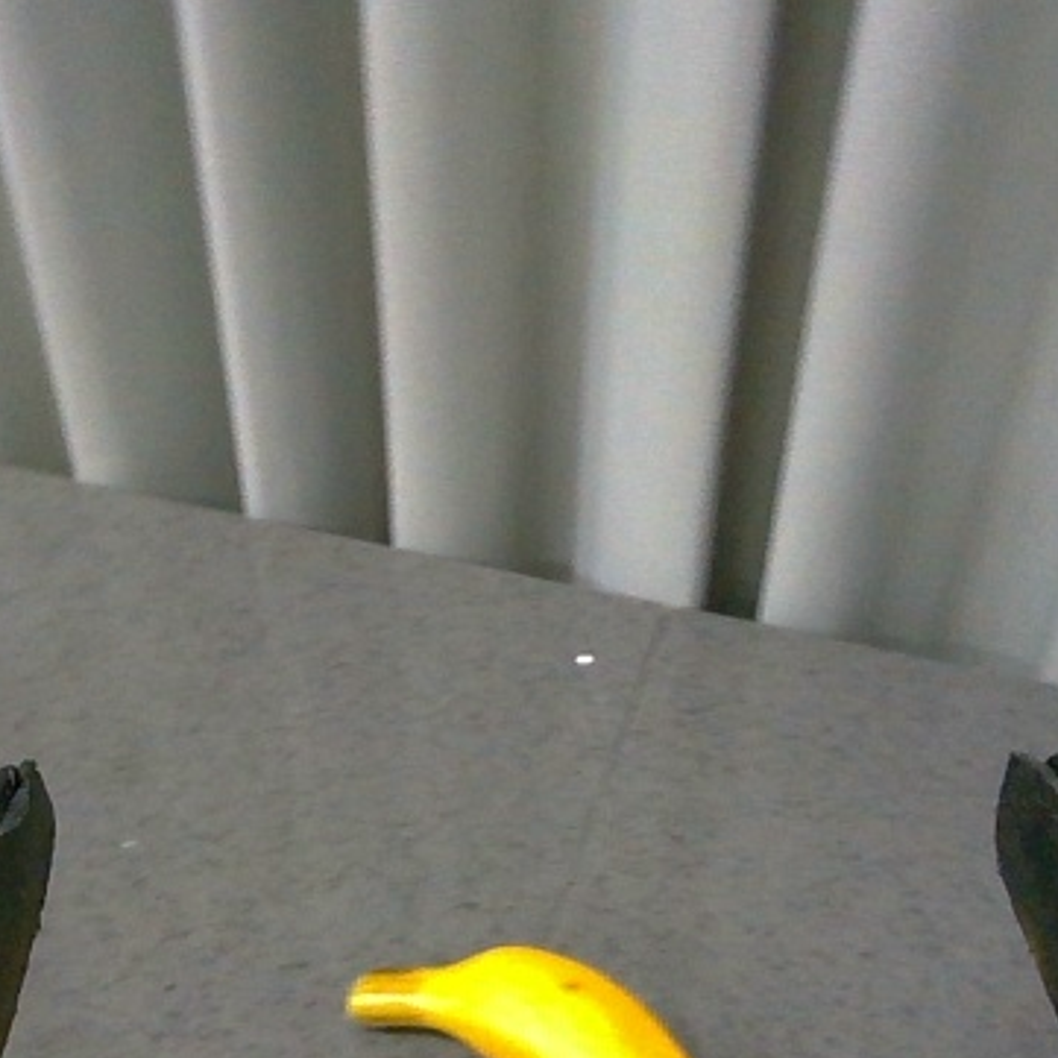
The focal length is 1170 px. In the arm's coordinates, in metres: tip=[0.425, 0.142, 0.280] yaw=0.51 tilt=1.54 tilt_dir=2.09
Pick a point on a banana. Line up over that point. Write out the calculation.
Banana: at (543, 1012)
Spot straight below the gripper: below the image
Offset right in the image ≈ 0.020 m
Offset up in the image ≈ 0.133 m
Image right, in the arm's axes = (cos(yaw), sin(yaw)) = (cos(0.51), sin(0.51)) = (0.873, 0.488)
Image up, in the arm's axes = (-sin(yaw), cos(yaw)) = (-0.488, 0.873)
Move = offset right * image right + offset up * image up = 0.020 * (0.873, 0.488) + 0.133 * (-0.488, 0.873) = (-0.047, 0.126) m
New position = tip + move = (0.425, 0.142) + (-0.047, 0.126) = (0.378, 0.268) m
Length of the move = sqrt((-0.047)^2 + 0.126^2) = 0.134 m
Lined up before moving (within 0.02 m)? 0.134 >= 0.02, so no
